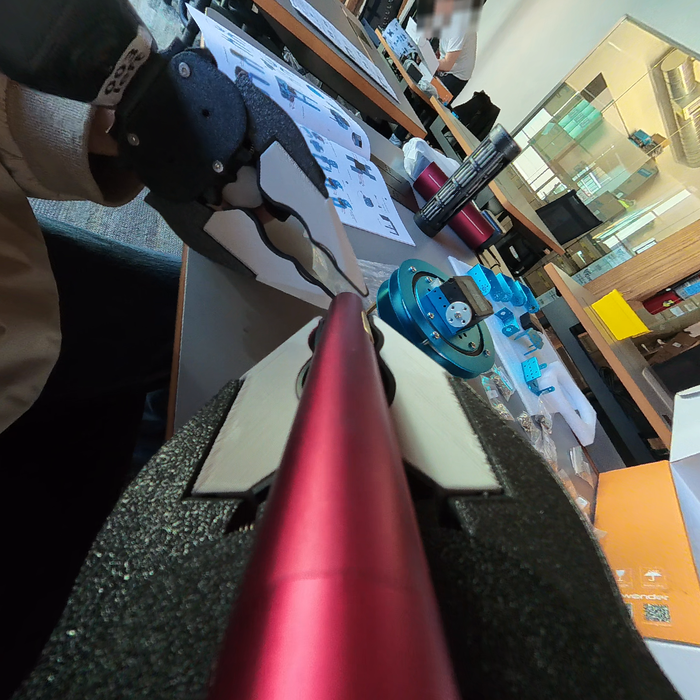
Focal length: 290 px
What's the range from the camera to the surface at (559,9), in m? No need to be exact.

4.20m

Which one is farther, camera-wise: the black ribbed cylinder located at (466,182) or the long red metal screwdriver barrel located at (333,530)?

the black ribbed cylinder

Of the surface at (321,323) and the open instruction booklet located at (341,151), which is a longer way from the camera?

the open instruction booklet located at (341,151)

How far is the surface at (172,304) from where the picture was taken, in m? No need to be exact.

0.42m

